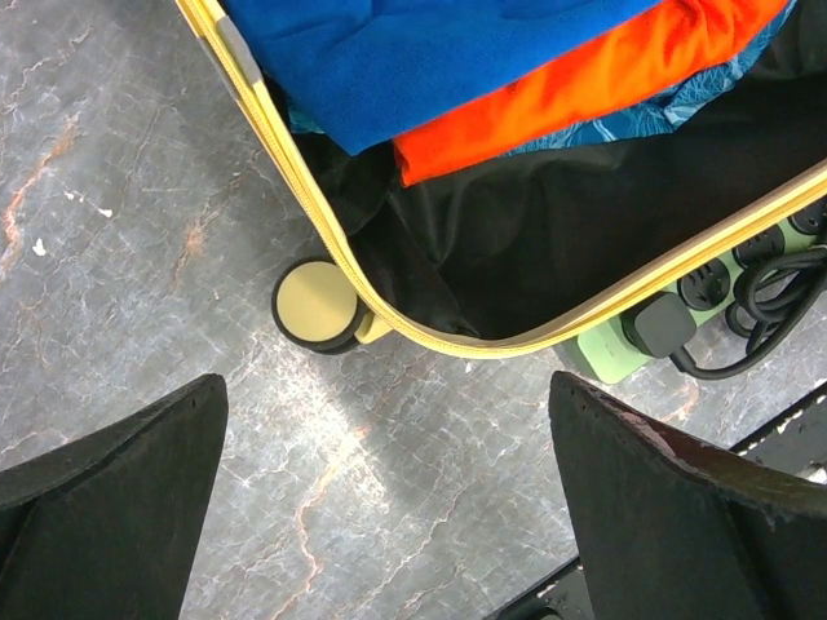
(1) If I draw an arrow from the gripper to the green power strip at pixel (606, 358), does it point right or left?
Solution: right
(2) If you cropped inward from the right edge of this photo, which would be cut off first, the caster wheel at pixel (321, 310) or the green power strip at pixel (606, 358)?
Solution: the green power strip
